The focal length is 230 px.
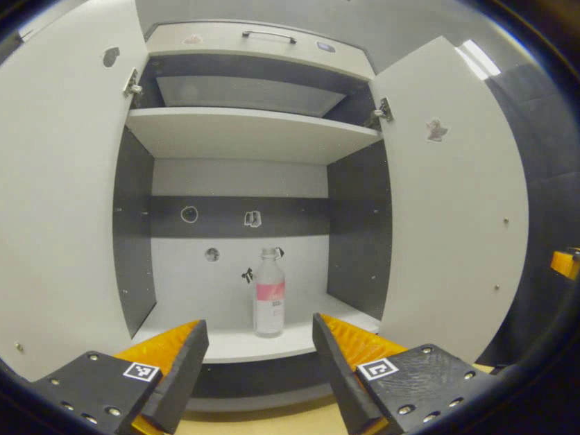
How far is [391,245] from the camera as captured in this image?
0.422 m

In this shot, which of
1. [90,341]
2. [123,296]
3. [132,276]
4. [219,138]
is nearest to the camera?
[90,341]

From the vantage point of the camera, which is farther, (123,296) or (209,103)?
(209,103)

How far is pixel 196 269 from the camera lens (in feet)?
1.719

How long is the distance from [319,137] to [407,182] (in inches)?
8.13

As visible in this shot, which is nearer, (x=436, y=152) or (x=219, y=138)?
(x=436, y=152)

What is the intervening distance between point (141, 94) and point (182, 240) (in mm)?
403

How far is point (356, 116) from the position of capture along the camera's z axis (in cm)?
49.4

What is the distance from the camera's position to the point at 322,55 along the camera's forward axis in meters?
0.380

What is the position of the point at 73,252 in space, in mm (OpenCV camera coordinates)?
(-225, 47, 147)

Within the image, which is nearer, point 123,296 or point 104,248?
point 104,248

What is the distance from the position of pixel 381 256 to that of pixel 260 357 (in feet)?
1.083

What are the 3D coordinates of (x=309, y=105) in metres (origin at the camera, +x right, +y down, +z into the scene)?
(0.068, -0.363, 0.567)

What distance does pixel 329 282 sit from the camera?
25.44 inches

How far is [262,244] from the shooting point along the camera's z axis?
586 millimetres

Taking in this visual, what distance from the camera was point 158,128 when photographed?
32.4 centimetres

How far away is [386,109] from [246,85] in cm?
33.4

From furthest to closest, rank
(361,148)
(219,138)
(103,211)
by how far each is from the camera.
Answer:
(361,148) → (219,138) → (103,211)

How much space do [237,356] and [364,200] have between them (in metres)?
0.453

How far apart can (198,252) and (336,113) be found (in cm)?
58.5

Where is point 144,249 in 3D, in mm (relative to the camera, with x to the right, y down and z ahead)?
(-326, 87, 422)

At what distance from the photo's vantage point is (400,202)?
1.303 feet

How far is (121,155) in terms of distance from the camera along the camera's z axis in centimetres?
26.7
